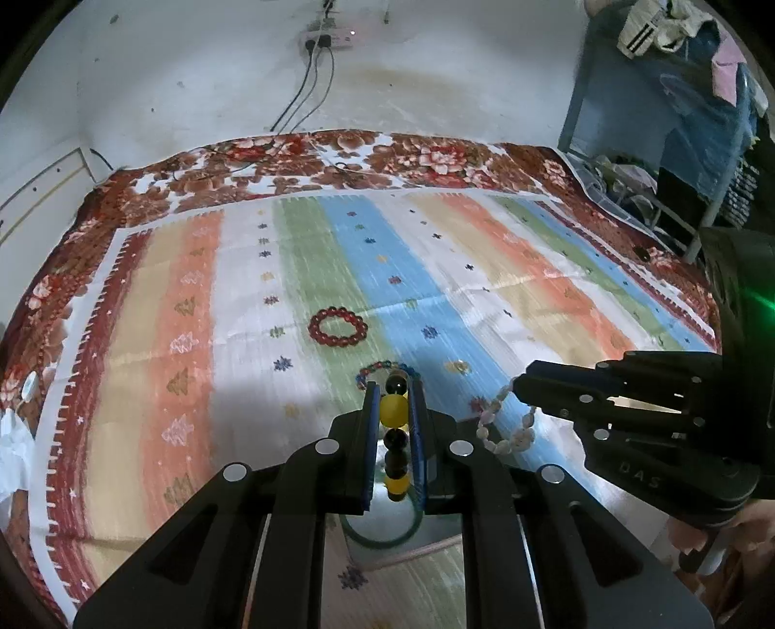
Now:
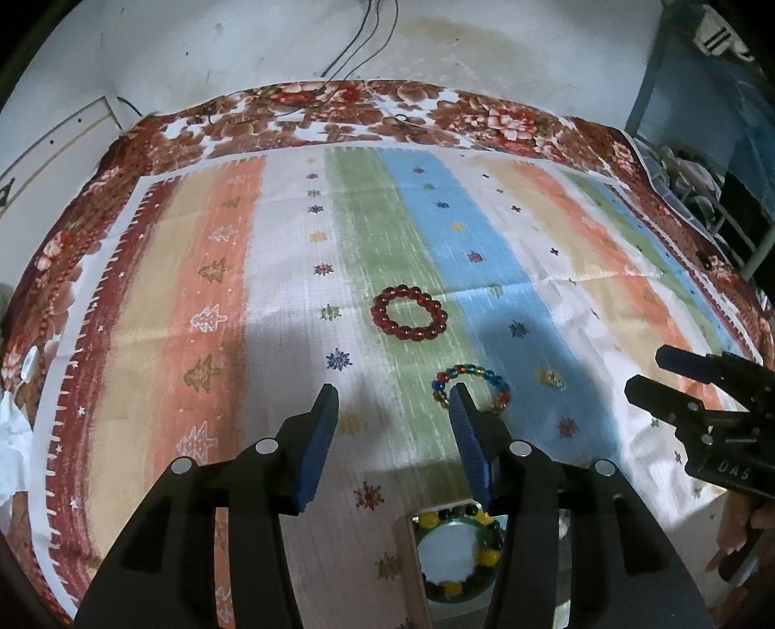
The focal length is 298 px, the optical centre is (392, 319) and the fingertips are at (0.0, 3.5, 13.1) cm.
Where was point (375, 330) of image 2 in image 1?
[310, 341]
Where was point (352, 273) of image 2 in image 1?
[294, 302]
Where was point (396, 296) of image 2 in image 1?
[328, 316]
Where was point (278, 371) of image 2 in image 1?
[238, 376]
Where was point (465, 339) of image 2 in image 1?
[382, 343]
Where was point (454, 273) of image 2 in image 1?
[376, 294]
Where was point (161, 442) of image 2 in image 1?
[149, 435]
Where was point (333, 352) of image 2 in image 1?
[278, 359]
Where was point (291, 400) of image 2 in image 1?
[249, 396]
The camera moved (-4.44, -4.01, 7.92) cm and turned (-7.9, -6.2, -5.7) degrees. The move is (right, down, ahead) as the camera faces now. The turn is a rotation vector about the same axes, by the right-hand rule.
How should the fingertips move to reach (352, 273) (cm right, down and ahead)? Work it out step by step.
In image 1: (294, 302)
Lens distortion: too large to triangulate
Depth by eye ≈ 32.5 cm
Right of the camera ≈ -4.4 cm
Down from the camera ≈ -5.2 cm
Offset = (right, down, depth) - fingertips = (-4.4, -5.2, 32.5) - (0.0, 3.5, 13.1) = (-4.4, -8.7, 19.4) cm
If I closed now, would that point be between the fingertips? no
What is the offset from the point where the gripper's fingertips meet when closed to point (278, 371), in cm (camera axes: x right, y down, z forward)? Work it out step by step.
In image 1: (238, 376)
Lens distortion: significant, but it mostly cancels in the depth
Corrected for the turn = (238, 376) rotated by (7.9, 6.2, 5.7) degrees = (276, 320)
Parallax in y = 320 - 371 = -51 px
Pixels from centre = 320 - 319 = 1 px
Depth = (focal length * move down - pixels from centre * move ahead) / parallax = (298 * (-4.01) - 1 * 7.92) / (-51) = (-1194.98 - 7.92) / (-51) = -1202.9 / (-51) = 23.6 cm
Right of the camera ≈ -9.6 cm
Down from the camera ≈ 4.4 cm
Offset = (right, down, depth) - fingertips = (-9.6, 4.4, 23.6) - (0.0, 3.5, 13.1) = (-9.6, 0.9, 10.5) cm
If I closed now, would that point be between the fingertips? no
